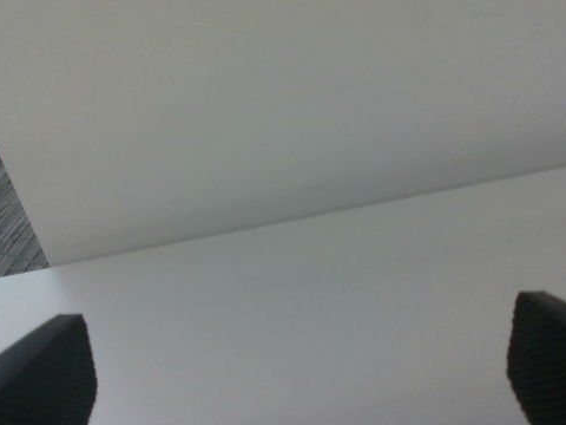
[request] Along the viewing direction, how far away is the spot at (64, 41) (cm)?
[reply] 53.6 cm.
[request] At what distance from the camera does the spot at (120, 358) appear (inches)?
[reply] 17.1 in.
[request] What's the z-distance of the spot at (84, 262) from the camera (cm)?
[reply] 60.9 cm.
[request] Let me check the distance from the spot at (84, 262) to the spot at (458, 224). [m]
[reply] 0.410 m.
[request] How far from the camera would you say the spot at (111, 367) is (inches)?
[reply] 16.7 in.
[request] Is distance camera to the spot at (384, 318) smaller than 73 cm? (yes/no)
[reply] Yes.
